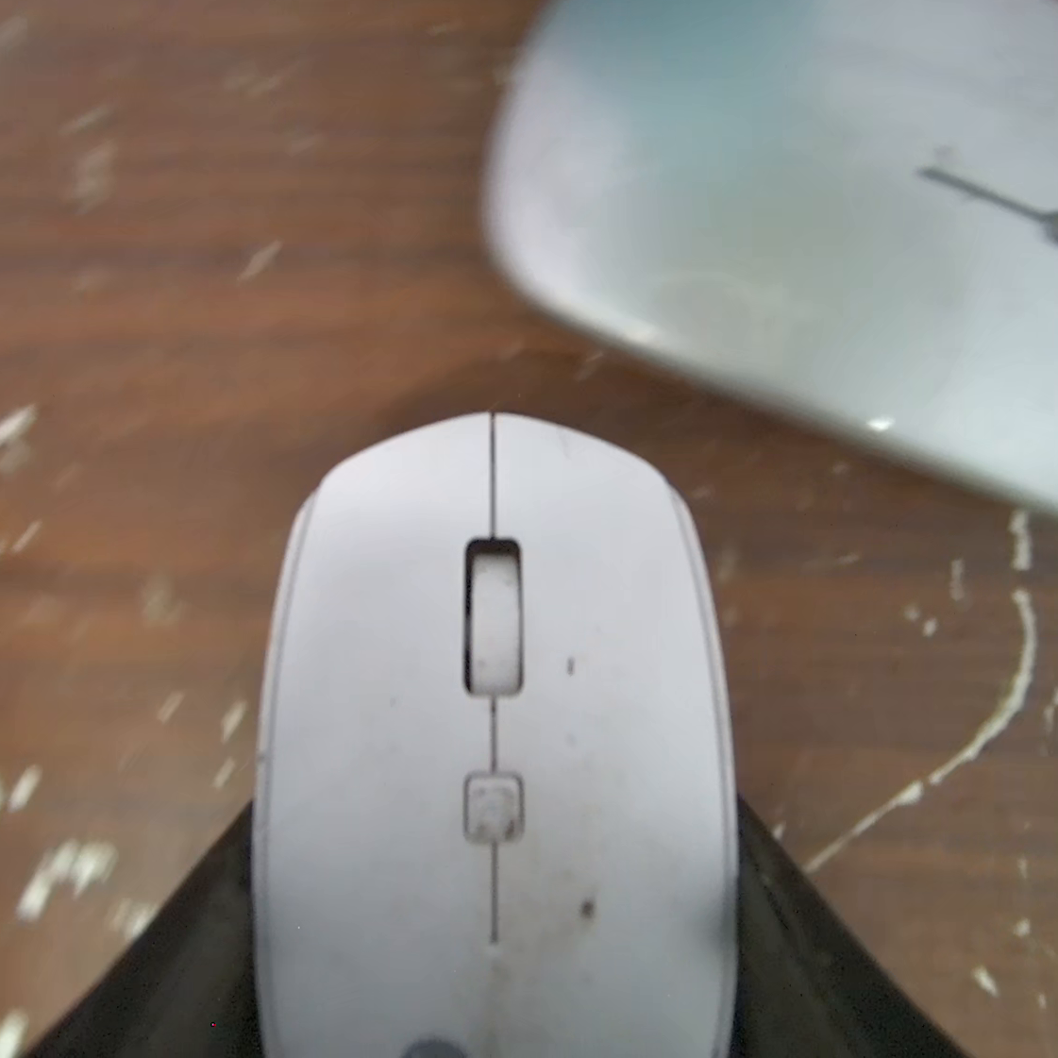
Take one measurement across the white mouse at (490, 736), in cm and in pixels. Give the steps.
Real span ≈ 5.3 cm
Endpoints: (260, 736), (729, 736)
Span in the image = 729 - 260 = 469 px
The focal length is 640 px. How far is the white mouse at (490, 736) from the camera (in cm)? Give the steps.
Depth = focal length · real span / span in the image = 640 · 5.3 / 469 = 7.2 cm
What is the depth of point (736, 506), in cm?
9.6
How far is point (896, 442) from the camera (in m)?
0.079
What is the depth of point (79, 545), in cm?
9.7
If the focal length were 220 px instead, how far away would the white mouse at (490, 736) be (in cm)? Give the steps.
Depth = focal length · real span / span in the image = 220 · 5.3 / 469 = 2.5 cm
